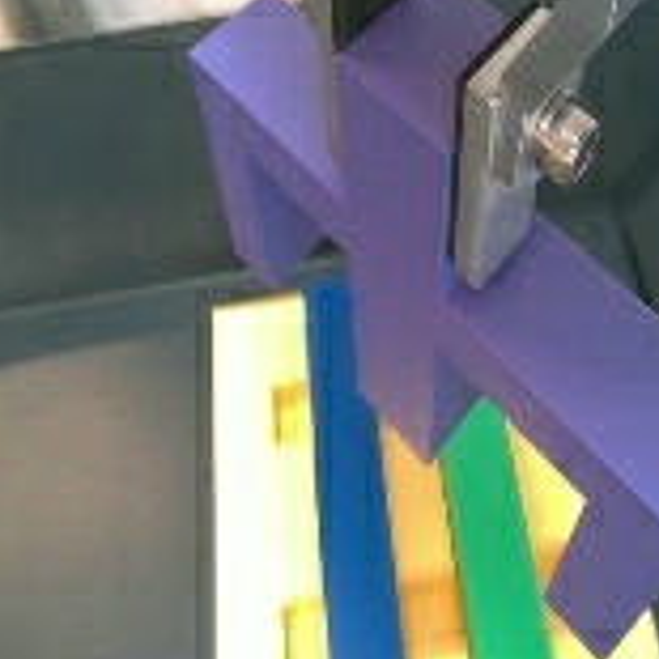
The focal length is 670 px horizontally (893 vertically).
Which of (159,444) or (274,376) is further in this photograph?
(159,444)

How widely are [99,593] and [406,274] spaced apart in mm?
349

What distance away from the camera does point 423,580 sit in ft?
1.183

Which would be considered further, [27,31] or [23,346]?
[23,346]

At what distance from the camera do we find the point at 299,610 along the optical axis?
36.6cm

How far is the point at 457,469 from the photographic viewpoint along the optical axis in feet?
1.161

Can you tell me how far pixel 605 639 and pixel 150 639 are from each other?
318 millimetres

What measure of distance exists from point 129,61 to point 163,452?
193mm

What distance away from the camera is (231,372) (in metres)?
0.425

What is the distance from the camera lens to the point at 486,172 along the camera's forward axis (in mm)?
115

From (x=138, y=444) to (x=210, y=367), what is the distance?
0.207ft

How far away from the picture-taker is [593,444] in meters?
0.128

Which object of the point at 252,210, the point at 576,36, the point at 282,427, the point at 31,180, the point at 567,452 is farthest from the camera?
the point at 31,180

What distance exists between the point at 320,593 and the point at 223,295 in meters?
0.214

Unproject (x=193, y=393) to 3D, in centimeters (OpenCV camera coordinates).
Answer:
(-9.6, 3.4, 48.3)

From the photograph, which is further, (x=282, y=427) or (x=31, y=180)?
(x=31, y=180)

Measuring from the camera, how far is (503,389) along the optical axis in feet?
0.470

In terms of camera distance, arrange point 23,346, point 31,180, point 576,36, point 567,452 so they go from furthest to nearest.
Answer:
1. point 23,346
2. point 31,180
3. point 567,452
4. point 576,36

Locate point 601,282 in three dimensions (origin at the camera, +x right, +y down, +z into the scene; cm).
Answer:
(6.1, -0.8, 14.5)

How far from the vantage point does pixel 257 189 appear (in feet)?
0.664

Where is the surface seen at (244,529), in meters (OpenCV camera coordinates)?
(-0.047, 0.085, 0.381)

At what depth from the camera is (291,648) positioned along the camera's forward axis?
1.185 feet

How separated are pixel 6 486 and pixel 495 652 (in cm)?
33.7
